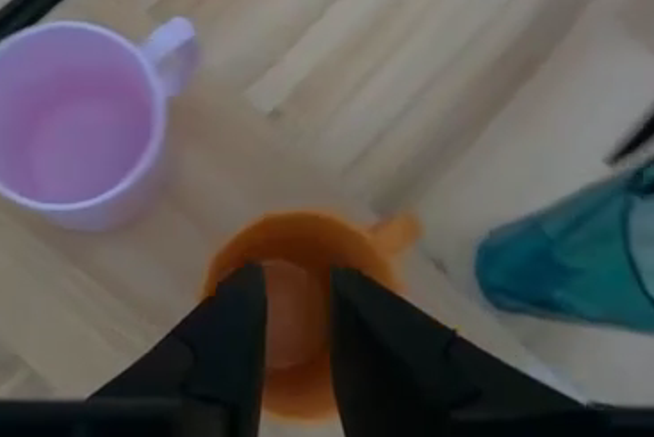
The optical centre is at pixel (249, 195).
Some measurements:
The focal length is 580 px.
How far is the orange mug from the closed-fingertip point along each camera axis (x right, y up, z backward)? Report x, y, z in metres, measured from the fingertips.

[0.016, -0.005, -0.170]

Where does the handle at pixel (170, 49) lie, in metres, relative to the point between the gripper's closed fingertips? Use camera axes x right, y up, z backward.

[-0.047, 0.088, -0.164]

